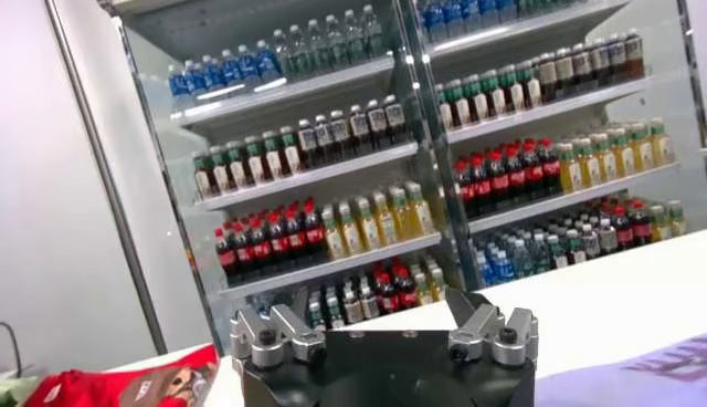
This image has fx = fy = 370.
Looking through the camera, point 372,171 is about 171 cm away.
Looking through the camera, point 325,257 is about 145 cm away.
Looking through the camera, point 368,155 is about 142 cm away.
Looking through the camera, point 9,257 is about 200 cm away.
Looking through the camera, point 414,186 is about 145 cm away.
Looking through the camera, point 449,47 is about 138 cm away.
